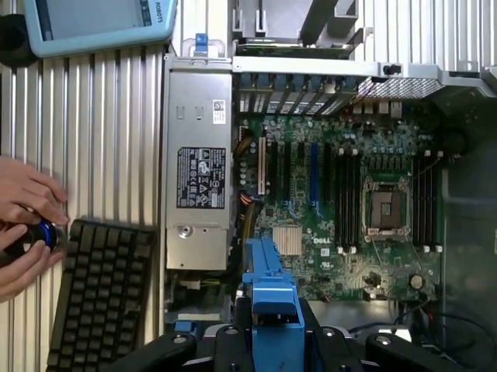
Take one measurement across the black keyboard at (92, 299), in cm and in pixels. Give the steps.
Physical span ≈ 12.5 cm
Endpoints: (59, 294), (144, 308)
Span in the image = √((144 - 59)² + (308 - 294)²) = 86 px
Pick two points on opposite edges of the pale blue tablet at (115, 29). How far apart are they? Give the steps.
Physical span ≈ 21.6 cm
Endpoints: (28, 29), (172, 29)
Span in the image = 172 - 28 = 144 px
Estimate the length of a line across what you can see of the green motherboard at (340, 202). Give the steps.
Physical span ≈ 28.6 cm
Endpoints: (340, 116), (341, 299)
Span in the image = √((341 - 340)² + (299 - 116)²) = 183 px
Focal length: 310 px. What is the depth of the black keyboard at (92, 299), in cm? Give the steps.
Depth = focal length × physical span / span in the image = 310 × 12.5 / 86 = 45.1 cm
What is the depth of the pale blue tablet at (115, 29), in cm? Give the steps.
Depth = focal length × physical span / span in the image = 310 × 21.6 / 144 = 46.5 cm
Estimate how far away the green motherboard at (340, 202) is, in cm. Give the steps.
Depth = focal length × physical span / span in the image = 310 × 28.6 / 183 = 48.4 cm
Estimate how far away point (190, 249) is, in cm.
32.3
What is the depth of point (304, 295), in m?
0.47
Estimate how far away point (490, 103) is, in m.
0.37
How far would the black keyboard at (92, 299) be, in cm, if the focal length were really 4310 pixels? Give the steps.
Depth = focal length × physical span / span in the image = 4310 × 12.5 / 86 = 626.5 cm
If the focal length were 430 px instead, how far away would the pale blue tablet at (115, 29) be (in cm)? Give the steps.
Depth = focal length × physical span / span in the image = 430 × 21.6 / 144 = 64.5 cm
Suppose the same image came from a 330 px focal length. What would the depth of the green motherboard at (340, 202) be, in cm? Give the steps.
Depth = focal length × physical span / span in the image = 330 × 28.6 / 183 = 51.6 cm
